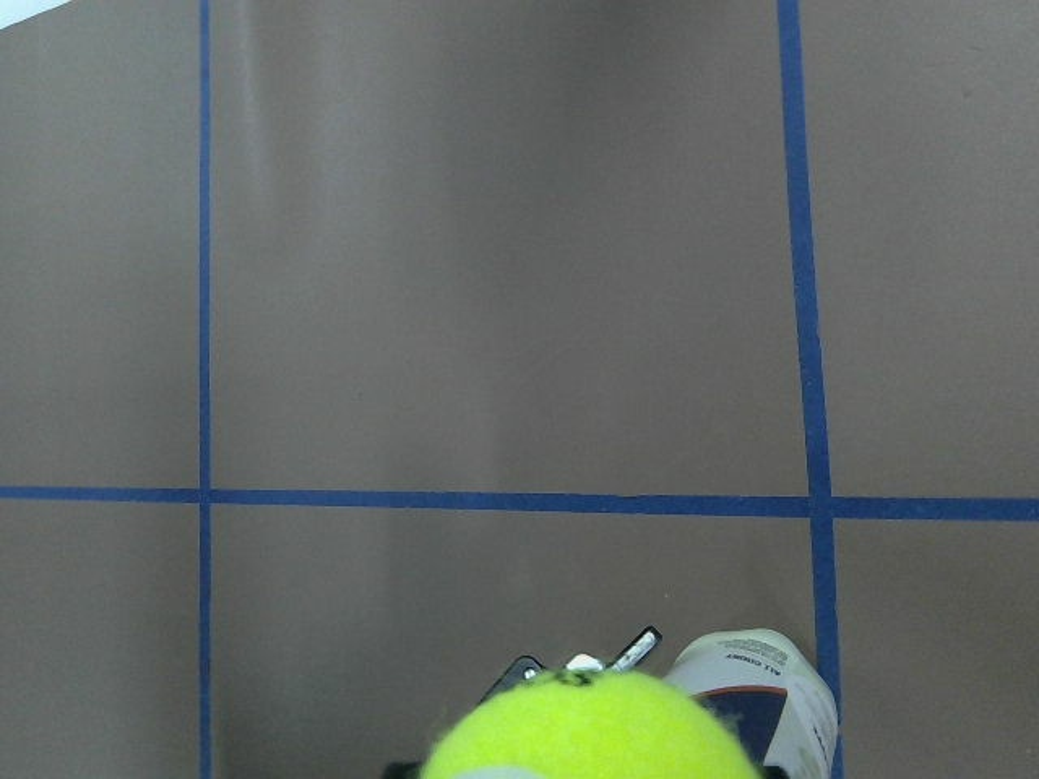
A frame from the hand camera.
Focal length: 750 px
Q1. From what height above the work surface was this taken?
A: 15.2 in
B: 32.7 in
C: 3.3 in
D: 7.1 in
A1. A

